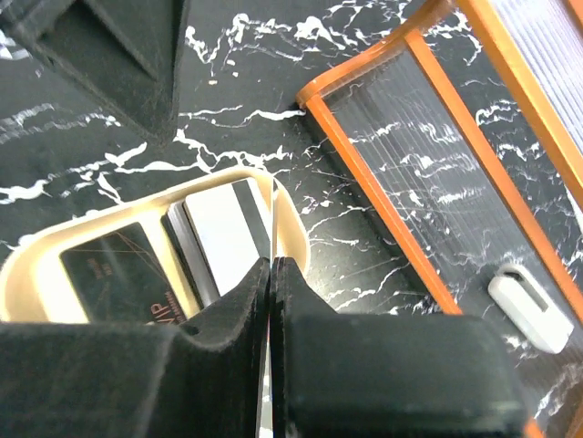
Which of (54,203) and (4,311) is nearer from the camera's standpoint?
(4,311)

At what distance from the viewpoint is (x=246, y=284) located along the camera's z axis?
10.7cm

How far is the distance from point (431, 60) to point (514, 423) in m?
0.44

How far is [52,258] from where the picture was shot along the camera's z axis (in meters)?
0.24

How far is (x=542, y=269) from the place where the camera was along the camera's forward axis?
1.422 feet

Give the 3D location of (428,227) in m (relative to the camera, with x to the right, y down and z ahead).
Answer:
(0.146, 0.006, 0.382)

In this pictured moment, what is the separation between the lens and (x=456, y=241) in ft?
1.29

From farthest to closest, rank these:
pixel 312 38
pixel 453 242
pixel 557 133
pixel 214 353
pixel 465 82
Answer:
pixel 465 82, pixel 453 242, pixel 312 38, pixel 557 133, pixel 214 353

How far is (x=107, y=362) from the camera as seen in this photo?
0.03 m

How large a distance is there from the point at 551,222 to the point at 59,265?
559mm

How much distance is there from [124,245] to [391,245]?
242 mm

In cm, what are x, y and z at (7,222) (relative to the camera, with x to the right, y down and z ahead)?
(-18.7, 0.0, 23.3)

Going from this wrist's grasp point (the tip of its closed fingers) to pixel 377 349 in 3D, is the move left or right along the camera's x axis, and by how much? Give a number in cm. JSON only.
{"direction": "right", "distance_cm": 1.6}

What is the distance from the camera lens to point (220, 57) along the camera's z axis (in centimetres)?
32.0

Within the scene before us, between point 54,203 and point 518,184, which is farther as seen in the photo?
point 518,184

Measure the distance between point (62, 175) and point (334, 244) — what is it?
223 millimetres

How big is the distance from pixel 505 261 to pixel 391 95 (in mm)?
235

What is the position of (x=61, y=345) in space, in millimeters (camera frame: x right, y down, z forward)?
(-20, 11, 31)

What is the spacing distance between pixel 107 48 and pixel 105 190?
0.492 ft

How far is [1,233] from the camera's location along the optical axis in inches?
9.08

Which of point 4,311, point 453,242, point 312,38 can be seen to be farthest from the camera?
point 453,242

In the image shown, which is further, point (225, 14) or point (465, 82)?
point (465, 82)

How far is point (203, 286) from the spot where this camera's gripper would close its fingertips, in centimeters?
12.2

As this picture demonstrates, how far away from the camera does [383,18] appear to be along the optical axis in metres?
0.42

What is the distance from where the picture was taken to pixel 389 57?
1.266 feet

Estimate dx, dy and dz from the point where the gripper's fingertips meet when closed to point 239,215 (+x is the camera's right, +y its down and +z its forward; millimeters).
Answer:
(-30, -21, 109)

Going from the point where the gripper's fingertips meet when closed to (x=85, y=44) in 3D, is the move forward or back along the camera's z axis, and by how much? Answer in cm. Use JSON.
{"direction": "back", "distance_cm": 2.2}
